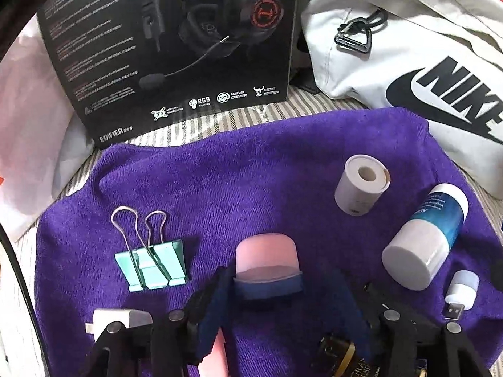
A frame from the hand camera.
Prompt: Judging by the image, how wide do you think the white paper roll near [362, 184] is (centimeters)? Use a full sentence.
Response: The real-world width of the white paper roll near [362, 184] is close to 2.7 centimeters.

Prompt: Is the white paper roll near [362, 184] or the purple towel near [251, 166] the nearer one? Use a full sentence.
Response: Looking at the white paper roll near [362, 184] and the purple towel near [251, 166], what sits nearer the lens is the white paper roll.

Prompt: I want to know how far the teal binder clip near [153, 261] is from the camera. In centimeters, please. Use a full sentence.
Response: The teal binder clip near [153, 261] is at a depth of 10.8 centimeters.

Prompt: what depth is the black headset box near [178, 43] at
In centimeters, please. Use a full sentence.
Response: Along the camera's viewing axis, the black headset box near [178, 43] is 11.9 centimeters out.

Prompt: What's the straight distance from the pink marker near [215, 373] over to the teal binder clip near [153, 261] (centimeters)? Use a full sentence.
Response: Between the pink marker near [215, 373] and the teal binder clip near [153, 261], the distance is 7.0 centimeters.

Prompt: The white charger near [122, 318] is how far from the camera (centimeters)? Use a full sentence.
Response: In this image, the depth of the white charger near [122, 318] is roughly 8.3 centimeters.

